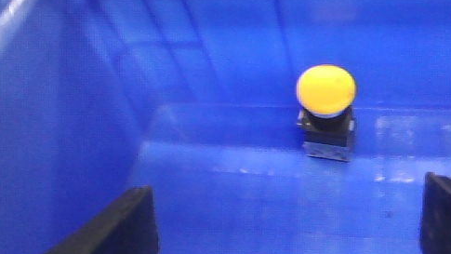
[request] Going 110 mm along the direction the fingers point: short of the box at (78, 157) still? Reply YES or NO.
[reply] YES
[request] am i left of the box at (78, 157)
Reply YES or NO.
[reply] NO
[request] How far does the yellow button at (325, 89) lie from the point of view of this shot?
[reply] 301 mm or so.
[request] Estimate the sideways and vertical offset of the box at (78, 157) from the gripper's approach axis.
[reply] In the gripper frame, pointing the fingers straight at the box at (78, 157) calls for a shift of 140 mm left and 81 mm down.
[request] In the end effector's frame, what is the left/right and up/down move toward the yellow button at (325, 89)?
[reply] It's 26 mm right and 35 mm down in the gripper's frame.
